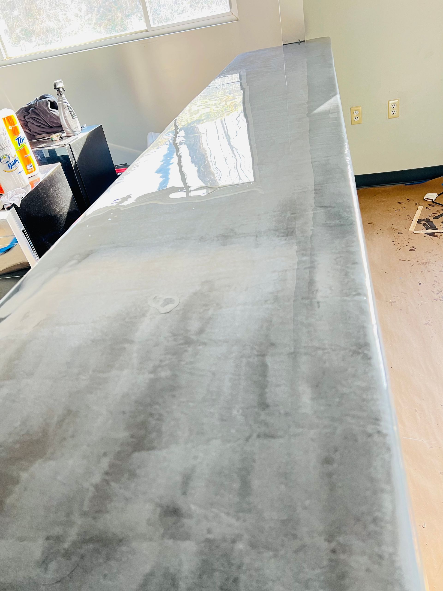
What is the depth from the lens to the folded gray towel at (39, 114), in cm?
266.6
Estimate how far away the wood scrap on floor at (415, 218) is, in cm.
248.1
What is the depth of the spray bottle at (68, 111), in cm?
261.9
